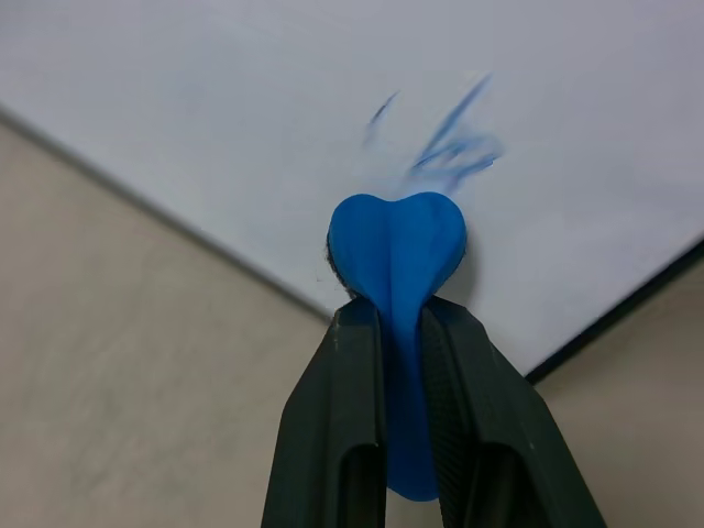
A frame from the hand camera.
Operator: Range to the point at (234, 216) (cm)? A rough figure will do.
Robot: Estimated at 14 centimetres.
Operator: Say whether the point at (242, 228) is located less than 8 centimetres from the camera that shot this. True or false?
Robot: false
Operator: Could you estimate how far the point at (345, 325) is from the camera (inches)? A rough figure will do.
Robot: Roughly 3 inches from the viewpoint.
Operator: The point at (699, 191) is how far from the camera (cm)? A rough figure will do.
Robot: 9 centimetres, roughly.
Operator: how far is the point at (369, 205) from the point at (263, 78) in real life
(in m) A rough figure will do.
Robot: Somewhere around 0.04 metres.
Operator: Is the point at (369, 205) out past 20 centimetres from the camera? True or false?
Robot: false
